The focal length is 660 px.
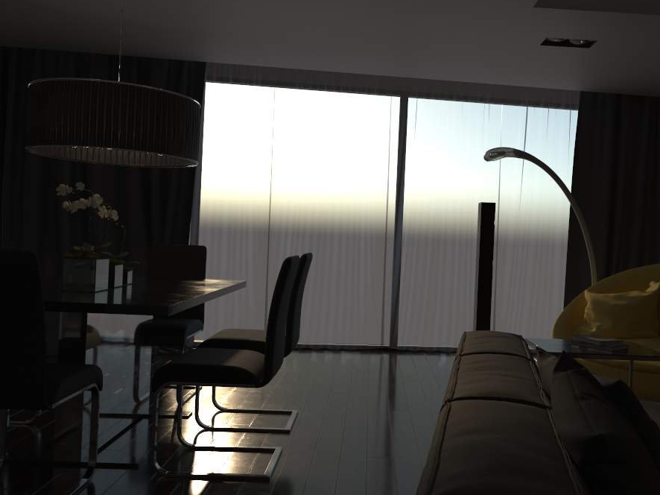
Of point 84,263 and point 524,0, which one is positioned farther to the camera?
point 524,0

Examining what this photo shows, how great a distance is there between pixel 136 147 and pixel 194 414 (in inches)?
64.3

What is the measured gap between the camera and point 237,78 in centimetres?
618

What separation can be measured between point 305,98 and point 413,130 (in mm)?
1056

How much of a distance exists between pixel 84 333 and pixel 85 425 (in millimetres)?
416

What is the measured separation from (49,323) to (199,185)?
96.6 inches

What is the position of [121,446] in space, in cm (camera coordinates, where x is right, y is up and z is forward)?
(-100, -96, 331)

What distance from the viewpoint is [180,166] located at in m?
3.76

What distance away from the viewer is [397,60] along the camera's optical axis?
5215 mm

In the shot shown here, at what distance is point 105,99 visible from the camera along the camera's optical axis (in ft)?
10.1

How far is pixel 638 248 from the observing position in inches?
234

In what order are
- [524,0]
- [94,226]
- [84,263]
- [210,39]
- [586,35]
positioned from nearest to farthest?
[84,263]
[524,0]
[586,35]
[210,39]
[94,226]

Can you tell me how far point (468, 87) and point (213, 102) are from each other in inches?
95.0

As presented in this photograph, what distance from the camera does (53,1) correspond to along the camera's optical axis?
4428mm

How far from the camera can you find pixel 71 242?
5.91m

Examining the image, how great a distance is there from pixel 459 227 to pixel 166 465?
397cm

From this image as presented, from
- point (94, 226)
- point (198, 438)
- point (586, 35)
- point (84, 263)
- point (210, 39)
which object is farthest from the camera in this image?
point (94, 226)

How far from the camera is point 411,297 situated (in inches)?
247

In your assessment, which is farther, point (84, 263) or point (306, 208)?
point (306, 208)

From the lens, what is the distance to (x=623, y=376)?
3.93 metres

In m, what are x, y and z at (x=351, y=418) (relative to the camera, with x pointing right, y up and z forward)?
(0.13, -1.01, 3.88)

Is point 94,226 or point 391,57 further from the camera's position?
point 94,226

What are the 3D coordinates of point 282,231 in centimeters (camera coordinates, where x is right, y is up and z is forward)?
(-43, 15, 619)
